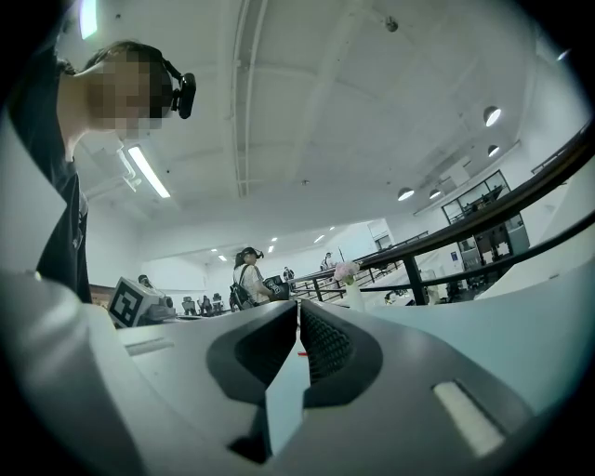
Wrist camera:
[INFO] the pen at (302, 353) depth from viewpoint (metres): 0.5
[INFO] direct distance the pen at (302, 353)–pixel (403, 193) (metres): 4.3
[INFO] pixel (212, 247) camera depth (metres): 3.1
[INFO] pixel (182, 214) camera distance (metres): 3.0
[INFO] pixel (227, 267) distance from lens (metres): 5.1
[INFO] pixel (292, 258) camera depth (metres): 5.4
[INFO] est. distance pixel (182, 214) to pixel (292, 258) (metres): 3.9
